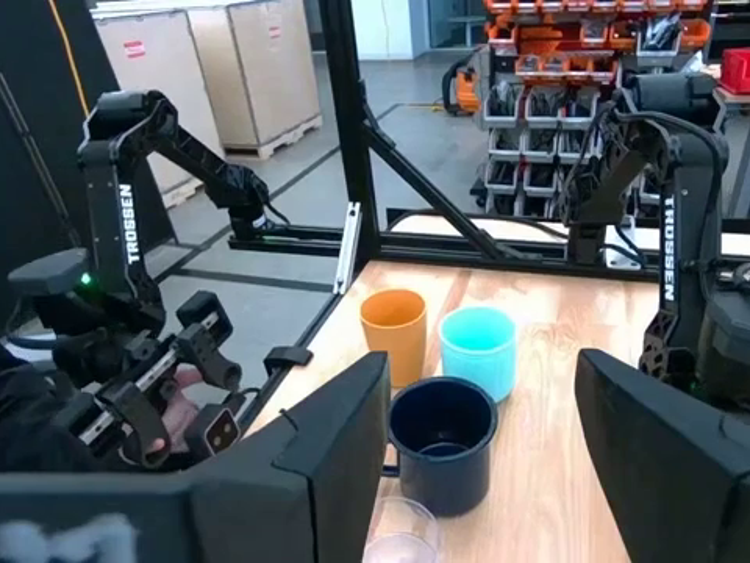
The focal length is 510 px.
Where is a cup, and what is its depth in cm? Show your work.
Location: (394, 319)
Endpoints: (392, 290), (392, 387)
Size in pixels = 387 − 290 = 97 px
Physical size ≈ 11.2 cm
Depth = focal length × physical size ÷ size in pixels = 510 × 11.2 ÷ 97 = 58.9 cm
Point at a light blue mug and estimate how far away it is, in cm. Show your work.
Location: (478, 330)
Endpoints: (442, 354), (514, 354)
Size in pixels = 514 − 442 = 72 px
Physical size ≈ 7.6 cm
Depth = focal length × physical size ÷ size in pixels = 510 × 7.6 ÷ 72 = 53.8 cm
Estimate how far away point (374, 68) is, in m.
6.054
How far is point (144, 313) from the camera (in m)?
0.475
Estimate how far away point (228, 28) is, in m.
3.421
